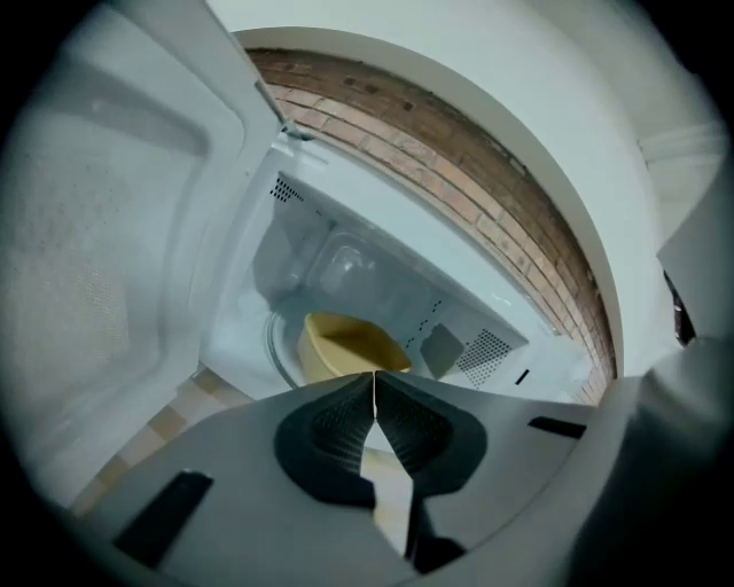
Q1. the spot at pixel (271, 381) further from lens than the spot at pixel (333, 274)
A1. No.

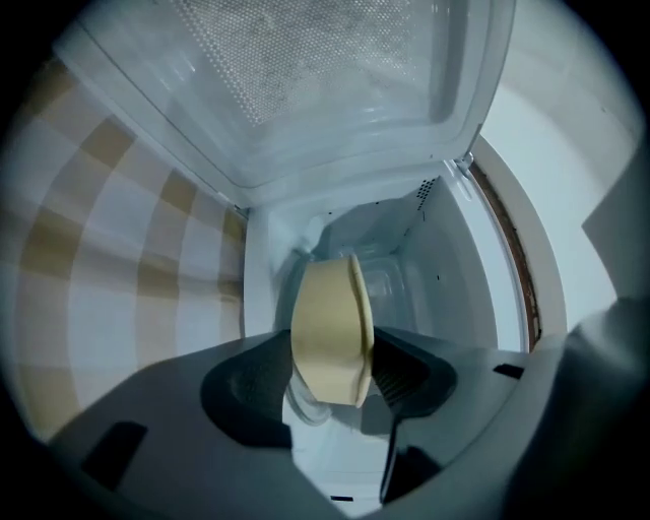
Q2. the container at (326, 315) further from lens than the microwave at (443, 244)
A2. No.

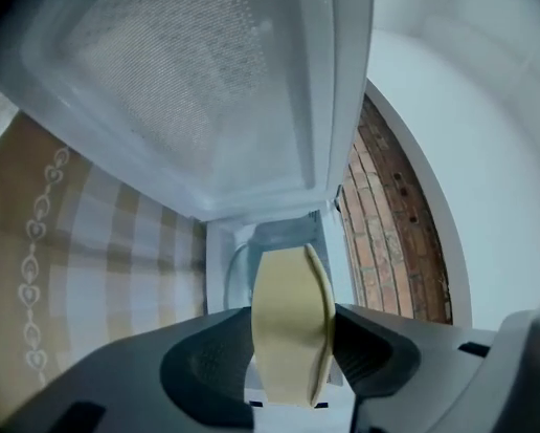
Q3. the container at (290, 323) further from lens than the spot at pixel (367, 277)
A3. No.

